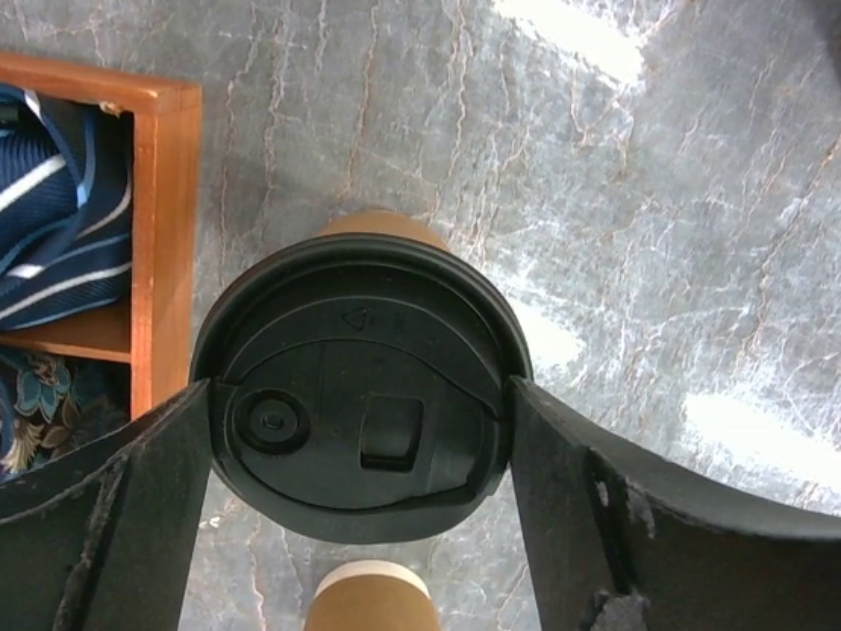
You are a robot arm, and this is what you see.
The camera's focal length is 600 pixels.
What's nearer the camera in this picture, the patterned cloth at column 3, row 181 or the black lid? the black lid
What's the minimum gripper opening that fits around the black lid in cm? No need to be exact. 8 centimetres
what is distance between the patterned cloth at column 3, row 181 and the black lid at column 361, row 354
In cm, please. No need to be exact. 11 centimetres
